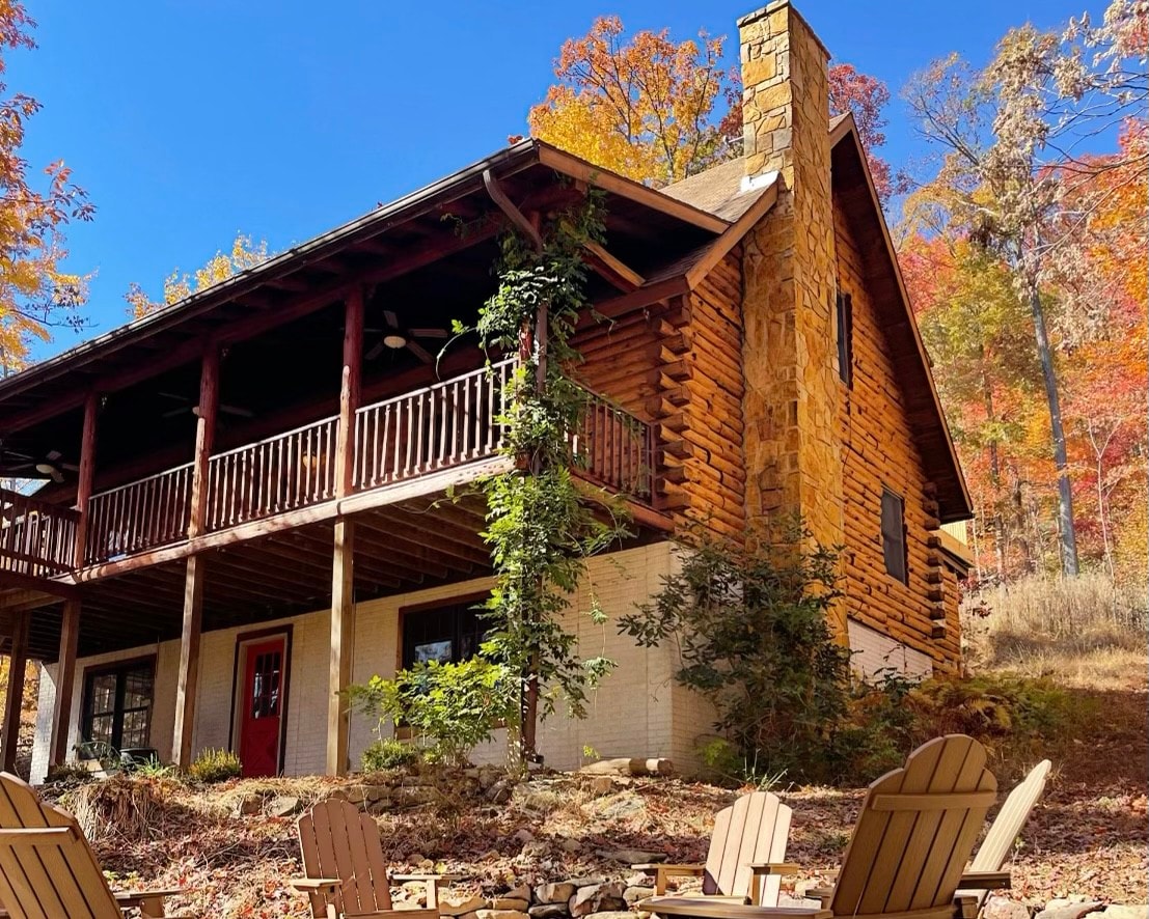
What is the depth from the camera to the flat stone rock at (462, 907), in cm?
787.3
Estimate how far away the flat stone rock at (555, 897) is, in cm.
802.3
